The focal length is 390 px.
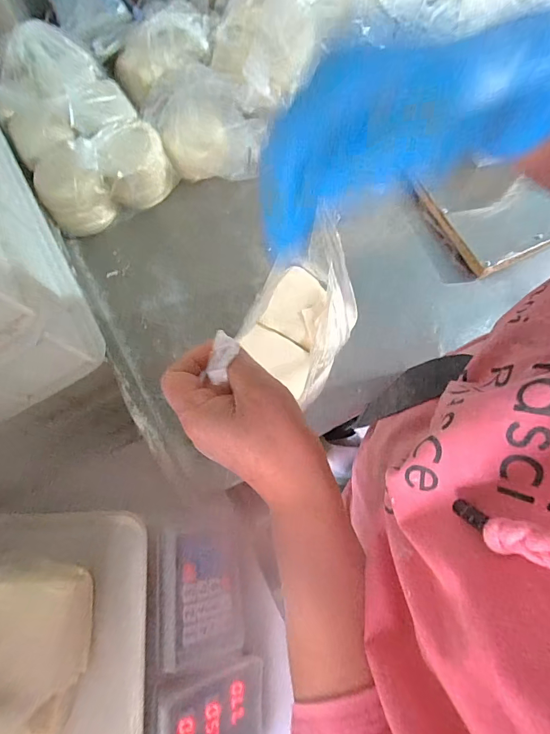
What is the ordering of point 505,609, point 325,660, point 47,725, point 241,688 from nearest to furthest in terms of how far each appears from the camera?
point 505,609, point 325,660, point 47,725, point 241,688

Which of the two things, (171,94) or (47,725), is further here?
(171,94)

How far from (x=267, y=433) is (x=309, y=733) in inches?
6.31

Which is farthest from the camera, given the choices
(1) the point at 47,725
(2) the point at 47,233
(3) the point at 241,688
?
(2) the point at 47,233

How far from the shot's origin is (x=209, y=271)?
1.817ft

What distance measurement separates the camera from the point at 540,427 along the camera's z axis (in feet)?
0.51

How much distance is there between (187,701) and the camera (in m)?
0.36

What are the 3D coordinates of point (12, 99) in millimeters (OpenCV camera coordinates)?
(-352, -354, 516)

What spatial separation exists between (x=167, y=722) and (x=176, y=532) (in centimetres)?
16.6

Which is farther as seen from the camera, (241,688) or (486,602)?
(241,688)

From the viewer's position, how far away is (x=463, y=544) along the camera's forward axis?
16.4 centimetres

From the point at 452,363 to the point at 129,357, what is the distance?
1.284 feet

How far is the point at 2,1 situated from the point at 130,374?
54.5 centimetres

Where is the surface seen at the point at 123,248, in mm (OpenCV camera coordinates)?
(-224, -171, 565)

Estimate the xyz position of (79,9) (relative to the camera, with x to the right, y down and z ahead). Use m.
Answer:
(-0.306, -0.553, 0.614)

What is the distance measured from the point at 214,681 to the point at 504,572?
0.38 metres

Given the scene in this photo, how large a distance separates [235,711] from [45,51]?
2.762 ft

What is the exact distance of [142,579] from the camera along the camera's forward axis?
372 mm

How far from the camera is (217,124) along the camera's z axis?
0.56 m

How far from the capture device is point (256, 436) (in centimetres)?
21.5

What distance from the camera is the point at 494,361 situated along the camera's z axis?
0.23 metres

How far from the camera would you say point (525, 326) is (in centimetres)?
21.6

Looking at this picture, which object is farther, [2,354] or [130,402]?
[130,402]
